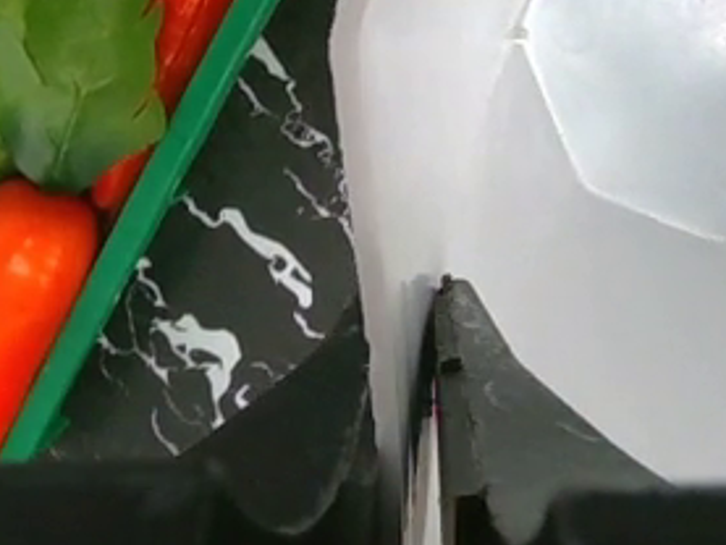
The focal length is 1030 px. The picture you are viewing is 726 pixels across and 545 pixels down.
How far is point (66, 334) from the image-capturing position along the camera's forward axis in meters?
0.382

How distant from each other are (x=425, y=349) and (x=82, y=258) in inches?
10.69

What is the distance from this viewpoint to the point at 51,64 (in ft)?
1.130

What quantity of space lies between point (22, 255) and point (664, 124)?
22.0 centimetres

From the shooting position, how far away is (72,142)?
35.7 cm

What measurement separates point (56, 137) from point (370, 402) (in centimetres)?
28.6

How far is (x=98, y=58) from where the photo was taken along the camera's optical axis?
13.65 inches

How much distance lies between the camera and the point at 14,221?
35.7 centimetres

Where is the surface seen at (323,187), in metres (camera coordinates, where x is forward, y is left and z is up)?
(0.408, 0.015, 0.034)

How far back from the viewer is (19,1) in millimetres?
328

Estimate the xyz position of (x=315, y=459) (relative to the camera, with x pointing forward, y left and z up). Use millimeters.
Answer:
(81, 4, -14)

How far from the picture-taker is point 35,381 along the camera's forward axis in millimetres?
392

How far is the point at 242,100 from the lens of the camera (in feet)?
1.318

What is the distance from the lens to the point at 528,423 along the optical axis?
0.293ft

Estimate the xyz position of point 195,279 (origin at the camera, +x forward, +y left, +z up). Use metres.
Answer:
(0.435, 0.069, -0.002)

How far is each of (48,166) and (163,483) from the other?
0.343 m
